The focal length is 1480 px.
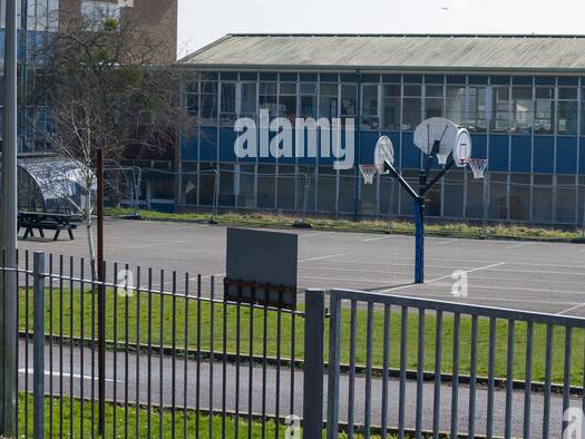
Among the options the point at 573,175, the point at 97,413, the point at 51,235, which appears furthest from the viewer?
the point at 573,175

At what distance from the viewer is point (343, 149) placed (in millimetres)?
57894

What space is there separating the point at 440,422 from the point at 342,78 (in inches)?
1735

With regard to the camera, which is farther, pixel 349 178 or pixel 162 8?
pixel 162 8

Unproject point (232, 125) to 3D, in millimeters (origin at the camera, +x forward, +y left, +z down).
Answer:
(59536, 2423, -3792)

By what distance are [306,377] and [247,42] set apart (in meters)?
56.4

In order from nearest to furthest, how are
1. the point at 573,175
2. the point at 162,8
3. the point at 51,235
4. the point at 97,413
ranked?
the point at 97,413 < the point at 51,235 < the point at 573,175 < the point at 162,8

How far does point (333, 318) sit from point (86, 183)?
21.1 metres

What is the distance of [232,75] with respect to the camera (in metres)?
59.8

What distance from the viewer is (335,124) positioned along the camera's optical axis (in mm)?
58375

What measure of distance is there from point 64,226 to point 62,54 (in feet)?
55.2

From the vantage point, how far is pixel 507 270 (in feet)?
117

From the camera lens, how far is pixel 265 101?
2342 inches

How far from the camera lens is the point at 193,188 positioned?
2369 inches

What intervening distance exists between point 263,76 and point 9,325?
48.0 meters

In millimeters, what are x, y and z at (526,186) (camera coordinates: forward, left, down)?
(55196, -8728, -1228)

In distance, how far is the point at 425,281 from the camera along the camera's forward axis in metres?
32.5

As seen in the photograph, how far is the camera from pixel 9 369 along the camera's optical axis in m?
11.8

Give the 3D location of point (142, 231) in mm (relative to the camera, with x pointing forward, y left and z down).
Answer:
(45176, 4589, 355)

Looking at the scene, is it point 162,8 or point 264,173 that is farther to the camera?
point 162,8

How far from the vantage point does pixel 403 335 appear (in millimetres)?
8881

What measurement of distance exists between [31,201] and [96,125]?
4239 mm
